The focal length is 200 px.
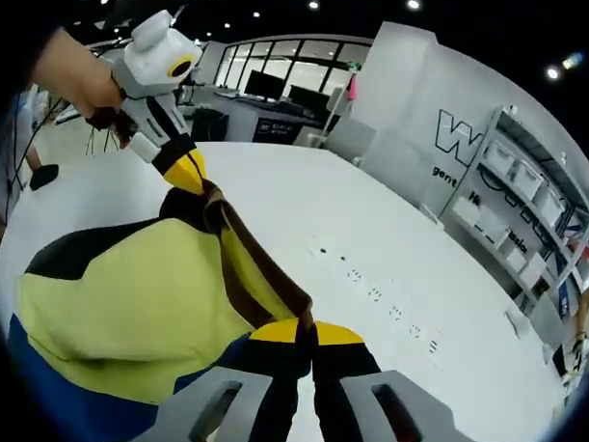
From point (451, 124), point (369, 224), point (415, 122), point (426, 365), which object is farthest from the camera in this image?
point (415, 122)

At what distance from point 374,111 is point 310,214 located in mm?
2246

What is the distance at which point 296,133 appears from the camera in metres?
2.255

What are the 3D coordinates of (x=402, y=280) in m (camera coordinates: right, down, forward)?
(0.186, 0.102, 0.307)

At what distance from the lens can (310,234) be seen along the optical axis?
329 mm

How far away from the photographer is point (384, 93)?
1860 mm

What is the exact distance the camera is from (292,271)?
0.252 m

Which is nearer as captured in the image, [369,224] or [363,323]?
[363,323]

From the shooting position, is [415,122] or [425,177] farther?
[415,122]

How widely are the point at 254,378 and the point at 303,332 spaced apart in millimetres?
45

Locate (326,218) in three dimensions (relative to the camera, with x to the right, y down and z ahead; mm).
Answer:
(61, -5, 390)

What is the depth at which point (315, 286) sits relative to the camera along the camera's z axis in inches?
9.59

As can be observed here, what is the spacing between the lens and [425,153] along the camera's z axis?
3.606 ft

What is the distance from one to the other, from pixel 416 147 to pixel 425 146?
1131 millimetres

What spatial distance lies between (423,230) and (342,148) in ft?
6.144

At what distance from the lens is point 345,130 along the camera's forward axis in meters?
2.152

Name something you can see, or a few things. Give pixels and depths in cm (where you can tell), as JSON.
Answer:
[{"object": "dotted strip", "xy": [381, 295], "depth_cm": 26.3}, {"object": "garment", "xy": [125, 295]}, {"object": "table", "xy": [443, 246], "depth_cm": 51.0}]

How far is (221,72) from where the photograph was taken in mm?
4628
